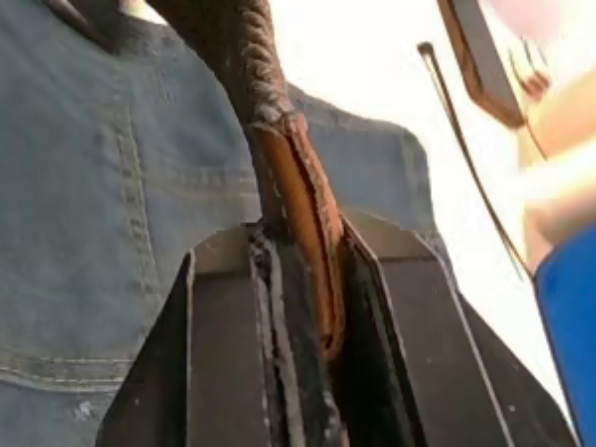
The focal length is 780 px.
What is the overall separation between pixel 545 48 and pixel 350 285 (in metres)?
0.829

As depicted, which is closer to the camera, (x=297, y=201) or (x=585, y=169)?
(x=297, y=201)

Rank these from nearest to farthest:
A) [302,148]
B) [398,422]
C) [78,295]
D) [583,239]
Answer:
1. [398,422]
2. [302,148]
3. [78,295]
4. [583,239]

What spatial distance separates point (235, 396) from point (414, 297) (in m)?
0.019

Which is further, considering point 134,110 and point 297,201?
point 134,110

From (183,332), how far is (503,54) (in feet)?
2.412

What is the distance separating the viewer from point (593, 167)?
0.586 meters

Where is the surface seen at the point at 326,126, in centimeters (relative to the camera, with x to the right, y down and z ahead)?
(1.4, -5.1, 40.8)

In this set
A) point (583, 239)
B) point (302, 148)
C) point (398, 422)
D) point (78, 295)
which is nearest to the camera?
point (398, 422)

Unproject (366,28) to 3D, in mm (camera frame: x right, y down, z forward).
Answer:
(46, -132, 526)

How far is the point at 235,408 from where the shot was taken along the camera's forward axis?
0.062m

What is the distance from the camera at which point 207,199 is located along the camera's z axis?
30.1cm

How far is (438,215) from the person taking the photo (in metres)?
0.484

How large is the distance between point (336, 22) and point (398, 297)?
44.4 centimetres

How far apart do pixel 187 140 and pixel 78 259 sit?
84 mm

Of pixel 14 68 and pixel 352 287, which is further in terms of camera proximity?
pixel 14 68

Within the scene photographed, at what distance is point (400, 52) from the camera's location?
0.552 meters

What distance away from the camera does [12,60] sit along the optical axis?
24.3 cm

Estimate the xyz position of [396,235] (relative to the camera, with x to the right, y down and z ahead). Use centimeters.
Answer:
(1.0, 0.1, 8.0)

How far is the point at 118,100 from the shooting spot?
0.280m

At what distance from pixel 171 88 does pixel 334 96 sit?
0.515ft

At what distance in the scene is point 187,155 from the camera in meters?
0.300

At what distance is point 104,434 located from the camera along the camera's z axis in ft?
0.211
